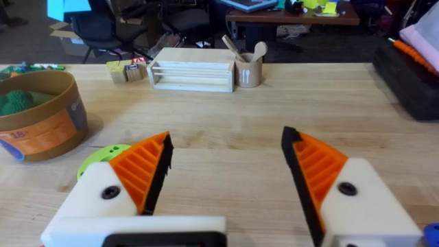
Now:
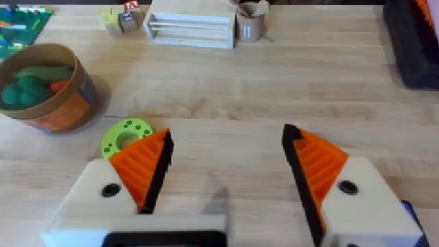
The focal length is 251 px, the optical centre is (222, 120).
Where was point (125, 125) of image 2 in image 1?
[111, 150]
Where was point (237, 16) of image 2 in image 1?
[236, 62]
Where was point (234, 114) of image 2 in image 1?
[234, 144]
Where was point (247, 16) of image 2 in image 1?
[245, 62]
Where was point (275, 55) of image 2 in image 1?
[274, 96]
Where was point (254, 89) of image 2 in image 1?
[255, 123]
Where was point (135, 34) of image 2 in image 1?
[138, 83]
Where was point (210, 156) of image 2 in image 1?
[206, 184]
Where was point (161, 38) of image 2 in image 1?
[162, 84]
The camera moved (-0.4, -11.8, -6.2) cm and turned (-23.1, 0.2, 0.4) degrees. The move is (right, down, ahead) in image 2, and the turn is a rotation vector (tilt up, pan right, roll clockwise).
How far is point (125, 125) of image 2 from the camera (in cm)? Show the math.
In image 1: (111, 150)
Lens distortion: small
Corrected for the turn = (111, 150) rotated by (23.1, -0.2, -0.4) degrees = (106, 47)
Disparity in y = 47 - 125 = -78 px
Pixels from centre = 47 - 120 = -73 px
Depth = (focal length * move down - pixels from centre * move ahead) / disparity = (251 * (-11.8) - (-73) * (-6.2)) / (-78) = (-2961.8 - 452.6) / (-78) = -3414.4 / (-78) = 43.8 cm
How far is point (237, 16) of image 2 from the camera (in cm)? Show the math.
In image 1: (236, 62)
Lens distortion: small
Corrected for the turn = (236, 62) rotated by (23.1, -0.2, -0.4) degrees = (237, -63)
Disparity in y = -63 - 16 = -79 px
Pixels from centre = -63 - 120 = -183 px
Depth = (focal length * move down - pixels from centre * move ahead) / disparity = (251 * (-11.8) - (-183) * (-6.2)) / (-79) = (-2961.8 - 1134.6) / (-79) = -4096.4 / (-79) = 51.9 cm
